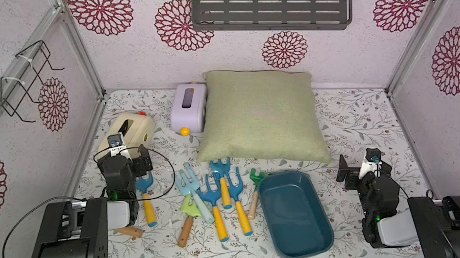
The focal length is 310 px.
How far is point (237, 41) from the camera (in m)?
1.126
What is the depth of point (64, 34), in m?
1.034
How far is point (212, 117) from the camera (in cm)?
104.1
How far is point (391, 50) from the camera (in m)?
1.154
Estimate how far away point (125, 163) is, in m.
0.731
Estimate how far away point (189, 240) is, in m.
0.865
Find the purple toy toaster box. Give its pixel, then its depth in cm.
(188, 115), 104.8 cm
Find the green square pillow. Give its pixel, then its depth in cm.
(258, 114), 98.2 cm
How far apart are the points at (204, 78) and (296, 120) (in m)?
0.430
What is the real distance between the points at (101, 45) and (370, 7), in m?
0.945
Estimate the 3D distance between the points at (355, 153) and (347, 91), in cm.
30.2
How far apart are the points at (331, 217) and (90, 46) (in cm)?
99.7
